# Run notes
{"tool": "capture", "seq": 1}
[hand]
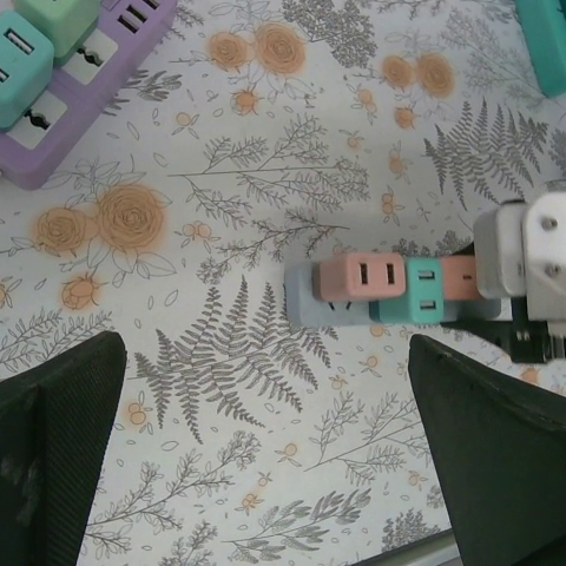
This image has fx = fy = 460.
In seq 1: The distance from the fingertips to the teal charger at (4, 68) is 0.171 m.
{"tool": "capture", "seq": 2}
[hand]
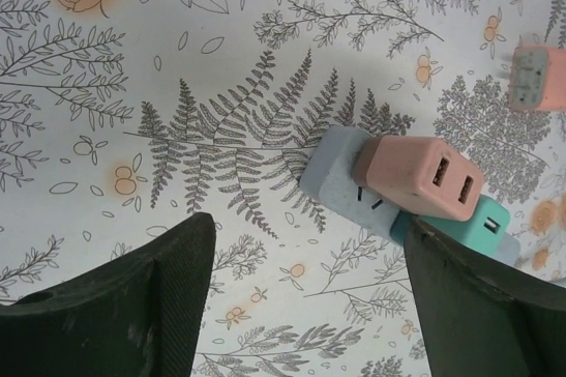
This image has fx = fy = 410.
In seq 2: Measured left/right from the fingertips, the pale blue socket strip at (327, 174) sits 0.009 m right.
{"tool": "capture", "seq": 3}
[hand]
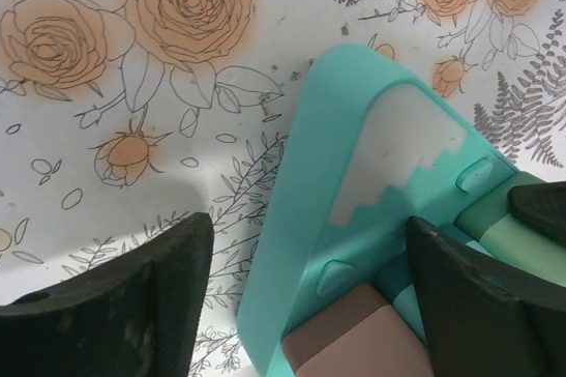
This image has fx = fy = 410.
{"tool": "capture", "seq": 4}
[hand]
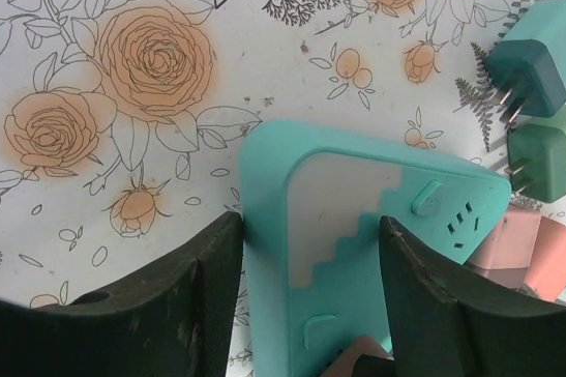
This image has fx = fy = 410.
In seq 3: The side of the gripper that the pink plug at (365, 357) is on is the right.
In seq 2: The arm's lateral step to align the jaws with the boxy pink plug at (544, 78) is 0.153 m right.
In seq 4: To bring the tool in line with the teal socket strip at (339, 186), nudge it right.
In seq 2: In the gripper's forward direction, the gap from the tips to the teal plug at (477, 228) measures 0.021 m.
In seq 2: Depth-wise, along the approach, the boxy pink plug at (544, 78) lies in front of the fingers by 0.135 m.
